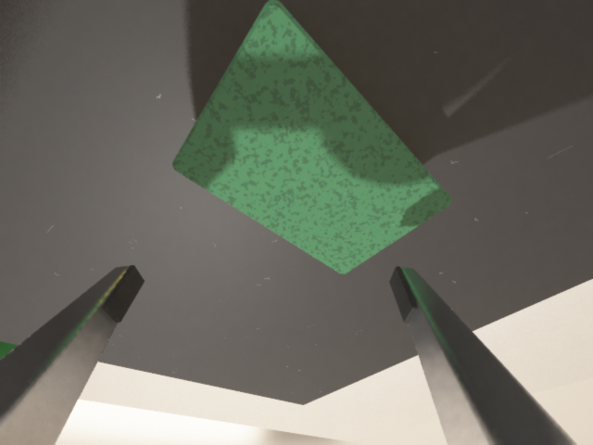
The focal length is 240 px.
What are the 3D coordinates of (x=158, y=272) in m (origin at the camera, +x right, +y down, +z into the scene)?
(-0.099, 0.036, 0.171)

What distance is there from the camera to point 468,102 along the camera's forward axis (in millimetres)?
104

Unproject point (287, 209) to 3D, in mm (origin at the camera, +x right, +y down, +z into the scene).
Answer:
(-4, -5, 96)

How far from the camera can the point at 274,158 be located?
0.083 m

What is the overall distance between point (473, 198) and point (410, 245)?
4.3cm

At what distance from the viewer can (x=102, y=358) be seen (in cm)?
25.8

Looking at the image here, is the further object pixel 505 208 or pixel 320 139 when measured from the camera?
pixel 505 208

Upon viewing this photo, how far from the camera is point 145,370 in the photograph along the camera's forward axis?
279 millimetres

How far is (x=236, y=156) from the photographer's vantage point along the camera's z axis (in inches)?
3.24

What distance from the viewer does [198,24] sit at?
0.285ft

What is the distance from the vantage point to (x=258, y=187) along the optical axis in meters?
0.090

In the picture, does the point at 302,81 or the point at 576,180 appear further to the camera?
the point at 576,180

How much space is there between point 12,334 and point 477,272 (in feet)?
1.338

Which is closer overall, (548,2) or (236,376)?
(548,2)

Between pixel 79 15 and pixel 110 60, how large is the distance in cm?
1.4

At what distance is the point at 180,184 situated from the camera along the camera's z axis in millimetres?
128
